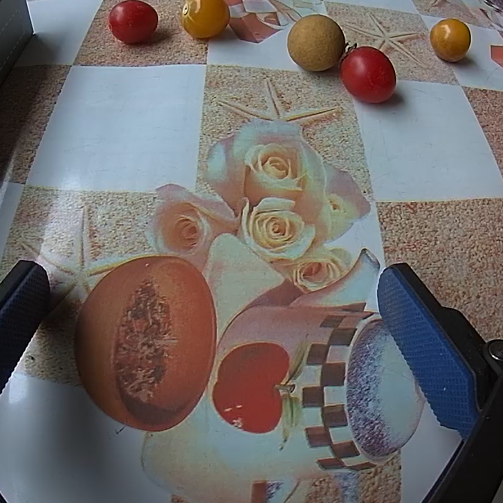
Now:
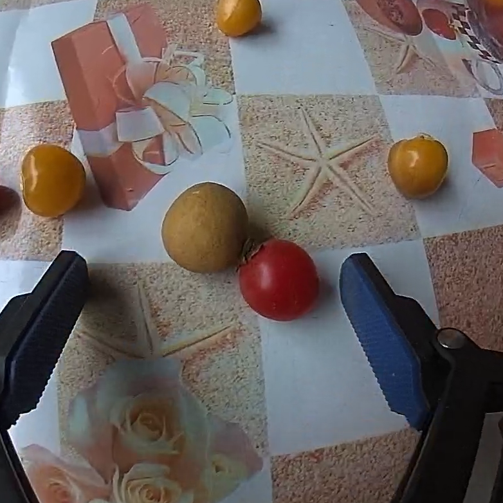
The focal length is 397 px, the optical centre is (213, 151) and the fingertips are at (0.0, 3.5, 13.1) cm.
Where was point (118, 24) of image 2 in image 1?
out of view
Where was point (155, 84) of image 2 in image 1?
out of view
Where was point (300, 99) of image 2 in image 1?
[366, 8]
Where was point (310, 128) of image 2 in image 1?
[375, 22]
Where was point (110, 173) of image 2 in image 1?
[241, 25]
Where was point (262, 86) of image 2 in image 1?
out of view
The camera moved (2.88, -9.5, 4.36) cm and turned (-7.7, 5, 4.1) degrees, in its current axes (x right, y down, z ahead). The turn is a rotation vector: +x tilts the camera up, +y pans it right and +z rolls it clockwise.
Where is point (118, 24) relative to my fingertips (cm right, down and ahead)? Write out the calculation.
Match in image 1: out of view, so can't triangulate
Depth ≈ 17.5 cm
Right of the camera ≈ -4.5 cm
Down from the camera ≈ -6.0 cm
From the fingertips = (right, down, depth) - fingertips = (-4.5, -6.0, 17.5) - (0.0, 3.5, 13.1) = (-4.5, -9.5, 4.4) cm
If I closed now, would that point be between the fingertips? no
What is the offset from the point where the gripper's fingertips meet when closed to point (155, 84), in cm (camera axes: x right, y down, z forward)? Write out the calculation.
Match in image 1: out of view, so can't triangulate
Depth ≈ 15.7 cm
Right of the camera = (x - centre x) × depth / focal length = (155 - 213) × 15.7 / 397 = -2.3 cm
Down from the camera = (y - centre y) × depth / focal length = (84 - 151) × 15.7 / 397 = -2.6 cm
From the fingertips = (right, down, depth) - fingertips = (-2.3, -2.6, 15.7) - (0.0, 3.5, 13.1) = (-2.3, -6.1, 2.6) cm
If I closed now, would that point be between the fingertips? no
